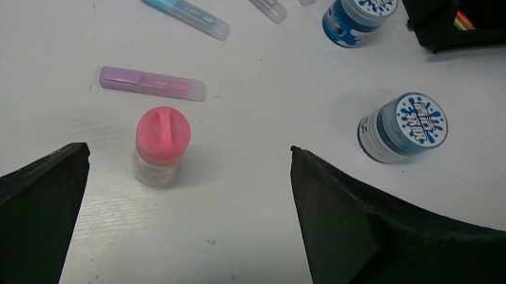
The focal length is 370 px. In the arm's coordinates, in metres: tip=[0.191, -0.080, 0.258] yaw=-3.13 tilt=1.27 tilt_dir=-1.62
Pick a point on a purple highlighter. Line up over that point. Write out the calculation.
Purple highlighter: at (125, 80)
Going straight down, the gripper lands at: (153, 218)
Error right in the image ≈ -0.039 m
Error up in the image ≈ 0.143 m
Image right, in the arm's axes = (cos(yaw), sin(yaw)) = (cos(-3.13), sin(-3.13)) = (-1.000, -0.012)
Image up, in the arm's axes = (-sin(yaw), cos(yaw)) = (0.012, -1.000)
Move = error right * image right + error up * image up = -0.039 * (-1.000, -0.012) + 0.143 * (0.012, -1.000) = (0.041, -0.143) m
Target = tip + move = (0.191, -0.080) + (0.041, -0.143) = (0.232, -0.223) m
Length of the move = sqrt(0.041^2 + (-0.143)^2) = 0.149 m
Lined up to begin with (within 0.02 m)? 0.149 >= 0.02, so no
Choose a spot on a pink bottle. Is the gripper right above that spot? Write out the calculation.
Pink bottle: at (163, 128)
Going straight down, the gripper lands at: (153, 218)
Error right in the image ≈ -0.002 m
Error up in the image ≈ 0.051 m
Image right, in the arm's axes = (cos(yaw), sin(yaw)) = (cos(-3.13), sin(-3.13)) = (-1.000, -0.012)
Image up, in the arm's axes = (-sin(yaw), cos(yaw)) = (0.012, -1.000)
Move = error right * image right + error up * image up = -0.002 * (-1.000, -0.012) + 0.051 * (0.012, -1.000) = (0.003, -0.051) m
Target = tip + move = (0.191, -0.080) + (0.003, -0.051) = (0.194, -0.131) m
Length of the move = sqrt(0.003^2 + (-0.051)^2) = 0.051 m
Lined up (within 0.02 m)? 0.051 >= 0.02, so no
